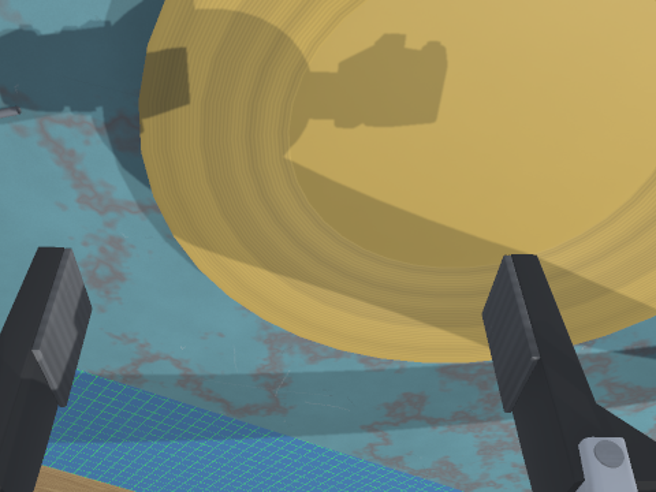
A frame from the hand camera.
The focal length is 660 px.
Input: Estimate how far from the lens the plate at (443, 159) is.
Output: The depth is 27.0 cm.
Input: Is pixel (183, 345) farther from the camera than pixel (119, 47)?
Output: yes
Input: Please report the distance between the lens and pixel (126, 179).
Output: Maybe 28.2 cm.
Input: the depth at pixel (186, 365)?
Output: About 38.5 cm.
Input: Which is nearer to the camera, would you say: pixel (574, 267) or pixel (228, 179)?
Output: Pixel (228, 179) is in front.
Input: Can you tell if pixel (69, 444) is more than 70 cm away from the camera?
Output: no
